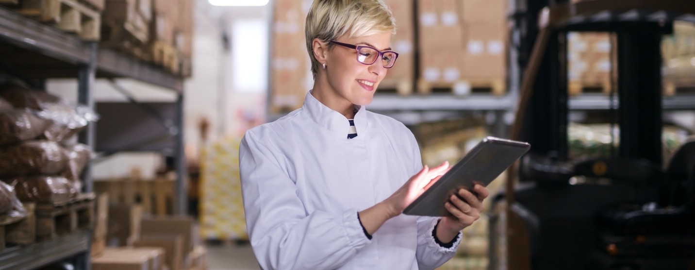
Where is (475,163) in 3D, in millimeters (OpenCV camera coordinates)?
(277, 63, 1302)

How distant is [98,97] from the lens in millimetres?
10414

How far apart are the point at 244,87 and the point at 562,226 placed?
53.2 ft

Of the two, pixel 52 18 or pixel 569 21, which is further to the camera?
pixel 569 21

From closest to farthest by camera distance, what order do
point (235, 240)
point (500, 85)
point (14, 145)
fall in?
point (14, 145) < point (500, 85) < point (235, 240)

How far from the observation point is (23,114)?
286 cm

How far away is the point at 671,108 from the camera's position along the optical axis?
6.75 meters

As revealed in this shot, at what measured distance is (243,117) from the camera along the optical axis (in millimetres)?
18984

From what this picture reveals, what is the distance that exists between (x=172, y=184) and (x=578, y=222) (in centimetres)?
459

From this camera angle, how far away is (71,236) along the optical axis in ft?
10.6

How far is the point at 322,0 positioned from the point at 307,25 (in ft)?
0.26

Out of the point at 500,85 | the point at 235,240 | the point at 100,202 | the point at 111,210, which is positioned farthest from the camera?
the point at 235,240

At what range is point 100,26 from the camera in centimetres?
393

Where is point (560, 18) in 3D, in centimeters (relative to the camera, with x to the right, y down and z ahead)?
(128, -70, 361)

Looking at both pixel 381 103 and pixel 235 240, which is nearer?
pixel 381 103

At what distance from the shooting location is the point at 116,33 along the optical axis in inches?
153

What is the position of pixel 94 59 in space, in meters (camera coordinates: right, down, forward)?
(-1.51, -0.45, 3.57)

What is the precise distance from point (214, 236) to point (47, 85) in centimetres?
309

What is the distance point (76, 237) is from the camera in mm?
3287

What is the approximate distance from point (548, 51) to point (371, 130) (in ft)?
10.7

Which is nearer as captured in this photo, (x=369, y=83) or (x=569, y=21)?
(x=369, y=83)

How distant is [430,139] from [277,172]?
5.59 m

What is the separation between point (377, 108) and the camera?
6406 millimetres
